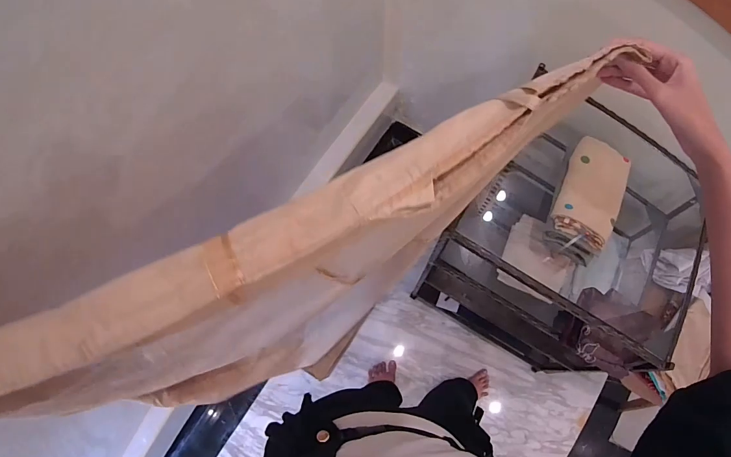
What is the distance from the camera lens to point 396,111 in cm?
152.1

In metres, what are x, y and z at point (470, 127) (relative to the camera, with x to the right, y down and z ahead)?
(0.090, -0.086, 0.326)

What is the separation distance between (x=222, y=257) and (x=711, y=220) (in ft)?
1.462

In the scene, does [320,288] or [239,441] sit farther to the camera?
[239,441]

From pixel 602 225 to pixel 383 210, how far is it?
74.0 centimetres

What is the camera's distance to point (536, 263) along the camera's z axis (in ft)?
3.441

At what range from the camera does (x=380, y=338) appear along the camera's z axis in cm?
149.1

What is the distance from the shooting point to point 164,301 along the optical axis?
11.92 inches

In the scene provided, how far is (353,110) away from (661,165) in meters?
1.079

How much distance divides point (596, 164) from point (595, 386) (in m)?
1.030

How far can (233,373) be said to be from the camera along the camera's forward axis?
32.36 inches

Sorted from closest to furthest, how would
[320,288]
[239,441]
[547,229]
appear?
[320,288]
[547,229]
[239,441]

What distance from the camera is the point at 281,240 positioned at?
1.064ft

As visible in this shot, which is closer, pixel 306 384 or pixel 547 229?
pixel 547 229

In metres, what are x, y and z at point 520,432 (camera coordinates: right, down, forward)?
(0.589, 0.804, 1.327)

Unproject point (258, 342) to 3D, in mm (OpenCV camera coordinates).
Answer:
(-179, 191, 633)

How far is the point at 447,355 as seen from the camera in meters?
1.453

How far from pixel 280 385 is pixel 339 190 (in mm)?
1271

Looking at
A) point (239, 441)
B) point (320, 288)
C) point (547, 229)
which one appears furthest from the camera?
point (239, 441)

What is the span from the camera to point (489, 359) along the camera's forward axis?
1418 millimetres

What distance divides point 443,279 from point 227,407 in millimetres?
990

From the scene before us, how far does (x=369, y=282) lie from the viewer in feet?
2.454

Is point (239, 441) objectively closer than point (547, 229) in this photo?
No
